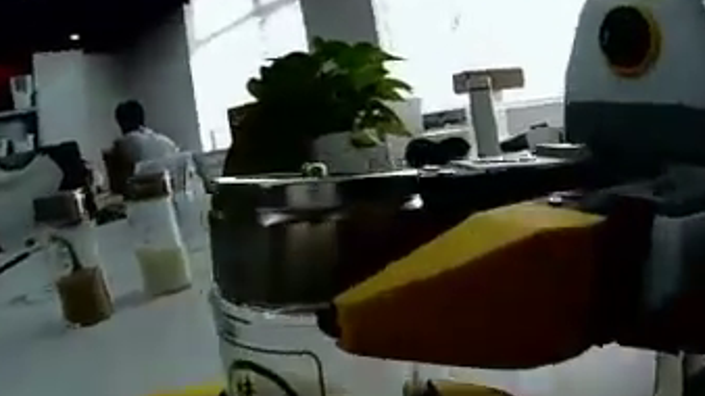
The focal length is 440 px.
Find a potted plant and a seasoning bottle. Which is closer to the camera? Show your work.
Potted plant: pixel (322, 109), depth ≈ 100.4 cm
Seasoning bottle: pixel (159, 246), depth ≈ 40.6 cm
Compare the depths: 40.6 < 100.4
Closer: seasoning bottle
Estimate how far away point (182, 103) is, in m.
4.36
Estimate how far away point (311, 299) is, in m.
0.08
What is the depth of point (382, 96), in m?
1.02
